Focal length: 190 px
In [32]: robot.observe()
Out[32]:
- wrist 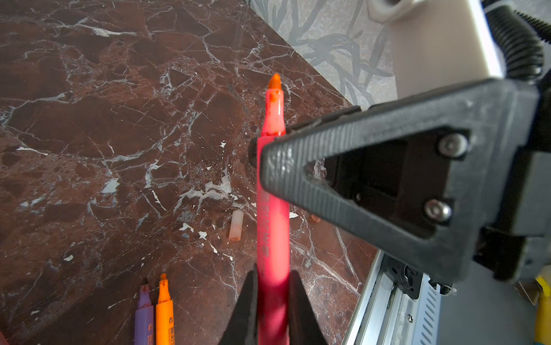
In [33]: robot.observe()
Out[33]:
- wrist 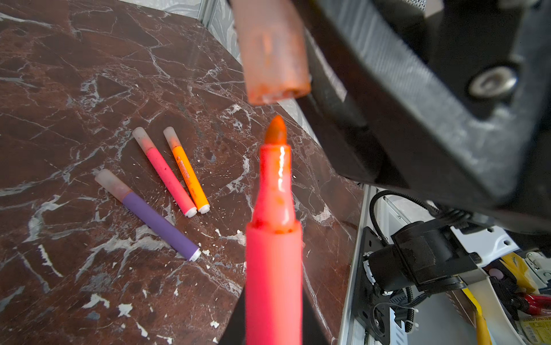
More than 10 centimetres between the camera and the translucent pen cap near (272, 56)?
No.
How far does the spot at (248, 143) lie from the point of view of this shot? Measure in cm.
Depth: 39.2 centimetres.
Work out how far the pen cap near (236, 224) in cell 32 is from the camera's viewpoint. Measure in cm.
Looks like 26.1 centimetres.
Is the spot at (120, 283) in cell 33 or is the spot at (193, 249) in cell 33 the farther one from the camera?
The spot at (193, 249) in cell 33 is further away.
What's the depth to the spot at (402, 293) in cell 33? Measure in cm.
It's about 36.7 centimetres away.
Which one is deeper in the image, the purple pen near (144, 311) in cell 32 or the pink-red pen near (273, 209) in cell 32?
The purple pen sits farther back.
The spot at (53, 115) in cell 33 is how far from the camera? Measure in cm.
Looks like 22.1 centimetres.
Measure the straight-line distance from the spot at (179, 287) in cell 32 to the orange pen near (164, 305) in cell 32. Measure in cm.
2.3 centimetres
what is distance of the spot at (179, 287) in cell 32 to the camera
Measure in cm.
21.6 centimetres, roughly.
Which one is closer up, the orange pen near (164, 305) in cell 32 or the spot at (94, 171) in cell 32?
It looks like the orange pen near (164, 305) in cell 32 is nearer.
